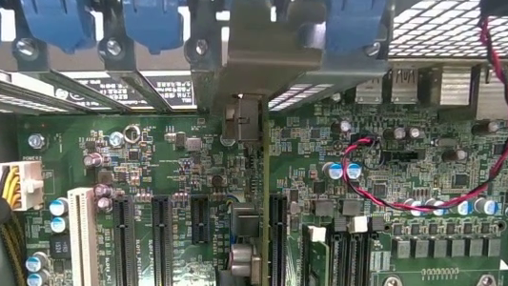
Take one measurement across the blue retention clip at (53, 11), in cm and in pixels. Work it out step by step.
Physical size ≈ 1.2 cm
Edges: (26, 17), (86, 5)
Size in pixels = √((86 - 26)² + (17 - 5)²) = 61 px
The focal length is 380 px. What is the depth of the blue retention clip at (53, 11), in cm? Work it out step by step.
Distance = focal length · physical size / size in pixels = 380 · 1.2 / 61 = 7.5 cm
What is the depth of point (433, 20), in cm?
11.4
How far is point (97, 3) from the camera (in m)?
0.08
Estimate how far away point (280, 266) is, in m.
0.20
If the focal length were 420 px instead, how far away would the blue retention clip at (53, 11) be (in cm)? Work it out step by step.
Distance = focal length · physical size / size in pixels = 420 · 1.2 / 61 = 8.3 cm
